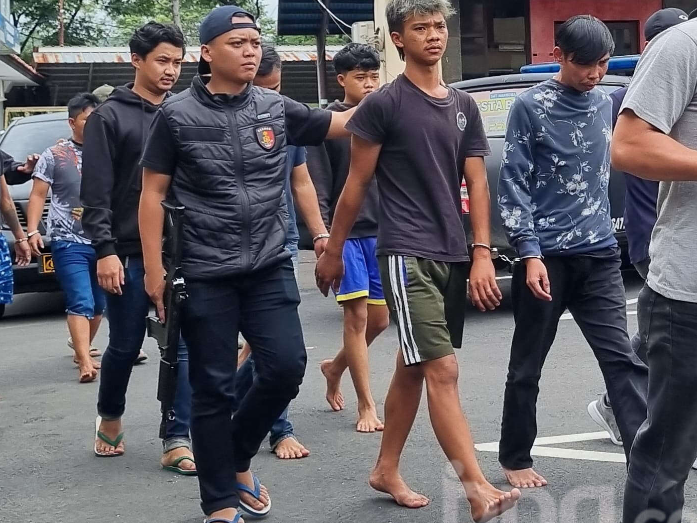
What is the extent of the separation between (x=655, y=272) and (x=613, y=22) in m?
14.3

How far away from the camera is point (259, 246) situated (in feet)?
17.5

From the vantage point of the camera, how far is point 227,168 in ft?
17.5

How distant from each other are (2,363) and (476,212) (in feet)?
17.9

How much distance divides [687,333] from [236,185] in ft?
7.35

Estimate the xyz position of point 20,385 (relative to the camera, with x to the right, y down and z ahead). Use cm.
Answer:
(-184, 69, 903)

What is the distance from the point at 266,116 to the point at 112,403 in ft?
5.78

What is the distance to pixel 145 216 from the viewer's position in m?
5.39

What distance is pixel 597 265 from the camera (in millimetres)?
5356

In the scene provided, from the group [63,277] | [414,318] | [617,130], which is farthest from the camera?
[63,277]

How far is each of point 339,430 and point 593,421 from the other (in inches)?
46.0

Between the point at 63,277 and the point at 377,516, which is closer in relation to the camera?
the point at 377,516

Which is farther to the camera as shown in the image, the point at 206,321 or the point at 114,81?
the point at 114,81

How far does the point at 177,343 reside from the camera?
5820 mm

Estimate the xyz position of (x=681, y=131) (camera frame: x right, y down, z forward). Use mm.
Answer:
(775, -301, 3463)

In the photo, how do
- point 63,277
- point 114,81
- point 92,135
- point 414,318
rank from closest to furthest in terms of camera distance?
point 414,318 < point 92,135 < point 63,277 < point 114,81

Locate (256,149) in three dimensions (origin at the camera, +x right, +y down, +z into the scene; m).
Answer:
(-0.32, -0.40, 5.42)

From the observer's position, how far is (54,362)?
9946 mm

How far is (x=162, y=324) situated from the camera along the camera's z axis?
567 cm

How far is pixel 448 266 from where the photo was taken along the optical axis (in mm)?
5335

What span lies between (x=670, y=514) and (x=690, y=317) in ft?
1.58

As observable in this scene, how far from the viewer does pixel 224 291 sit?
531cm
